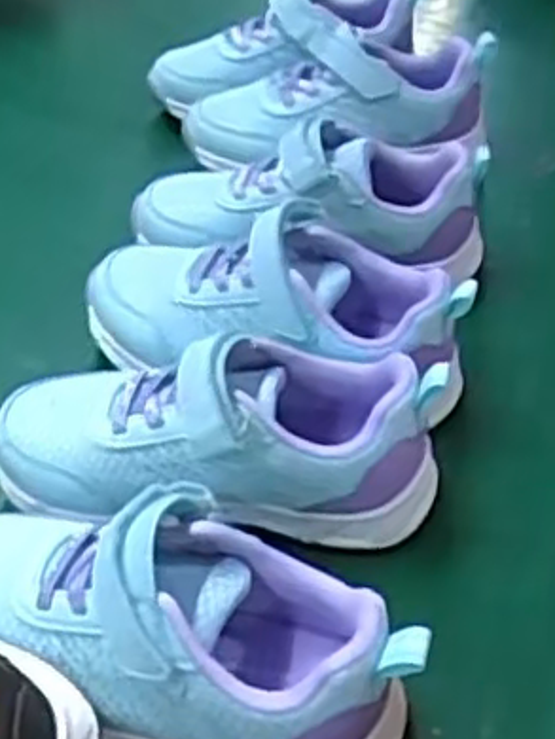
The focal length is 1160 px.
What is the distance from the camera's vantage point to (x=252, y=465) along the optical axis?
44.6 cm

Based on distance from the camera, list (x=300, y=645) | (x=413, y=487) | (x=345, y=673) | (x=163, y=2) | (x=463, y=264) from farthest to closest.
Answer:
(x=163, y=2) > (x=463, y=264) > (x=413, y=487) > (x=300, y=645) > (x=345, y=673)

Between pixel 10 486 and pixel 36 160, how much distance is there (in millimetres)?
277

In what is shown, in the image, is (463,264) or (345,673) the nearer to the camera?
(345,673)

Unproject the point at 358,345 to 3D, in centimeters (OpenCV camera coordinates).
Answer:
(3.5, -1.0, 49.7)

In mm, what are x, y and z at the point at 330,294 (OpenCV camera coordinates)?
(24, -34, 519)

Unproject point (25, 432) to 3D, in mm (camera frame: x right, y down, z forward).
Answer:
(-102, 25, 474)

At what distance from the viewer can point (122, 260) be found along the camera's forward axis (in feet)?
1.834

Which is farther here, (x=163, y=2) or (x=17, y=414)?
(x=163, y=2)

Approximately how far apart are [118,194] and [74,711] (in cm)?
34.2

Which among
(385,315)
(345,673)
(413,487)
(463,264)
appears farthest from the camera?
(463,264)

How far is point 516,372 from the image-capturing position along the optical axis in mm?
550

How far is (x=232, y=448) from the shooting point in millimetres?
434

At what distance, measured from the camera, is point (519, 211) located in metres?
0.665

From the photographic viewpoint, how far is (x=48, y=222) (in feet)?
2.080

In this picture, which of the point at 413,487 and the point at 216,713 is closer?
the point at 216,713

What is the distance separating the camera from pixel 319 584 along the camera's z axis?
0.399m

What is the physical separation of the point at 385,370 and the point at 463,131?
0.275 m

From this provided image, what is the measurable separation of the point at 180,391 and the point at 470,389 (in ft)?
0.494

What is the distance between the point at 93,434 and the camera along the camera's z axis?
46.5cm

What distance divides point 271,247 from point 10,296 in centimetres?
16.8

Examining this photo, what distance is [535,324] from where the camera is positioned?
0.575 m

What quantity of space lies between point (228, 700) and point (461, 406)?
0.680ft
